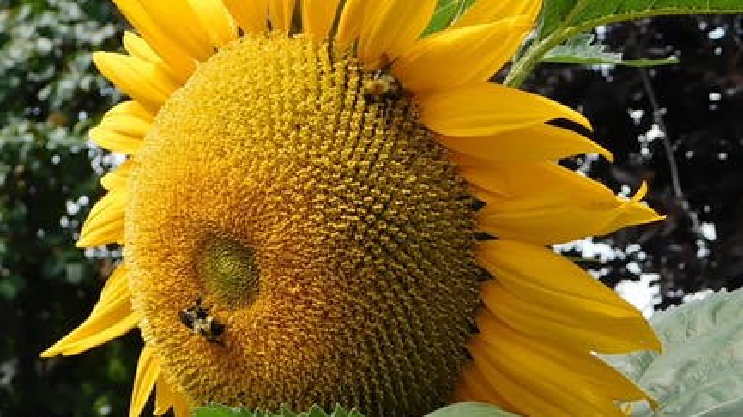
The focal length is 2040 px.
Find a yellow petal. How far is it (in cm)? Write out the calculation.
Pixel: (555, 282)
Opposite edges: (479, 247), (658, 340)
Size in the image = sqrt((658 - 479)^2 + (340 - 247)^2) = 202 px
True size: about 6.4 cm
Depth = focal length * true size / size in the image = 2040 * 6.4 / 202 = 64.6 cm
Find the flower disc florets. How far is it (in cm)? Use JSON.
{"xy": [301, 237], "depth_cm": 64.9}
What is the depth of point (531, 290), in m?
0.645
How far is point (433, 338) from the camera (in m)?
0.653
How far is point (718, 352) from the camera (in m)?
0.675
